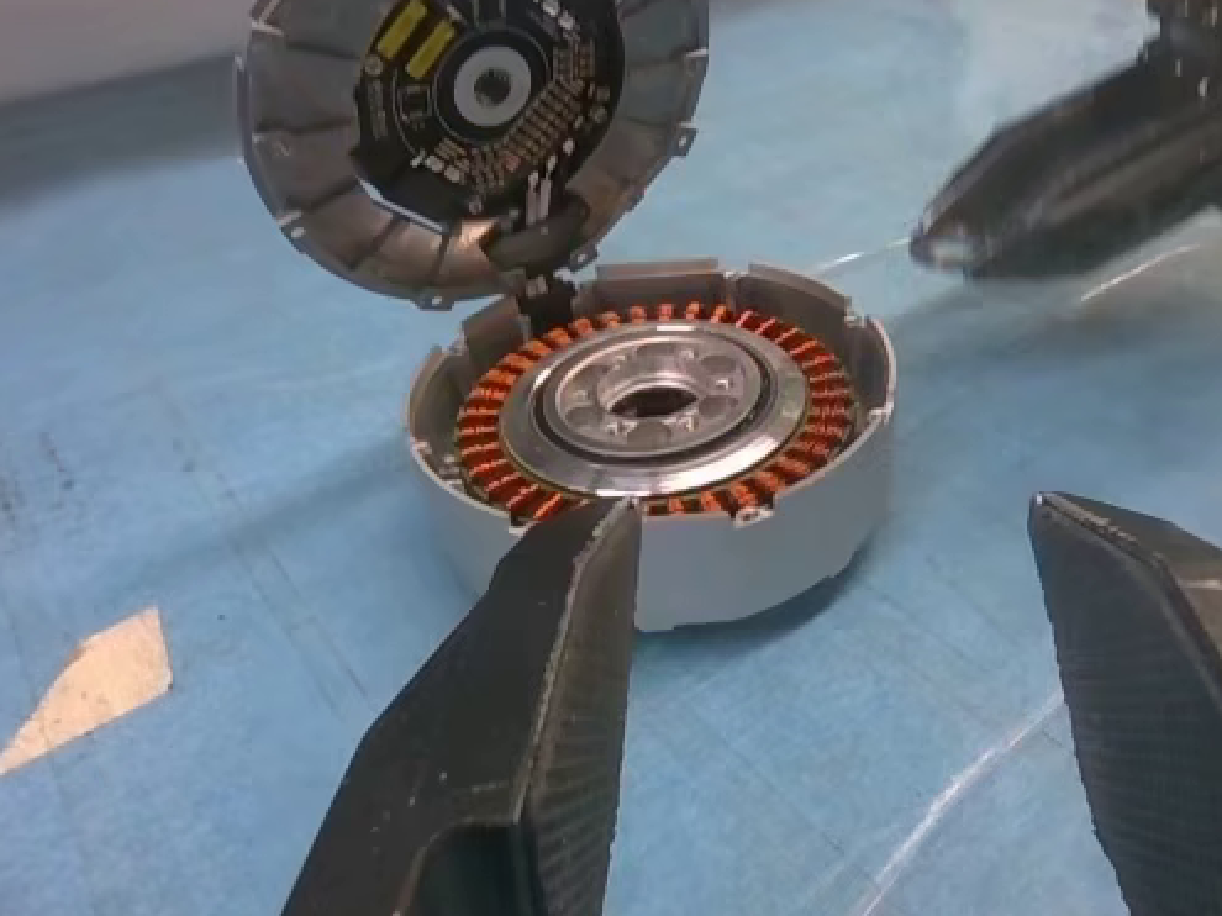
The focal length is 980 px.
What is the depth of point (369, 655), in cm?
18.0
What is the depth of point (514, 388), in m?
0.193
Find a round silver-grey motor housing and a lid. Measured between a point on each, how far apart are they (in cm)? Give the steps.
Round silver-grey motor housing: pixel (717, 566), depth ~ 16.3 cm
Lid: pixel (470, 67), depth ~ 17.7 cm
Difference across the image ~ 10.0 cm
Depth difference = 17.7 - 16.3 = 1.4 cm
Straight-line distance = sqrt(difference across the image**2 + depth difference**2) = sqrt(10.0**2 + 1.4**2) = 10.1 cm
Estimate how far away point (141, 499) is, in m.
0.220
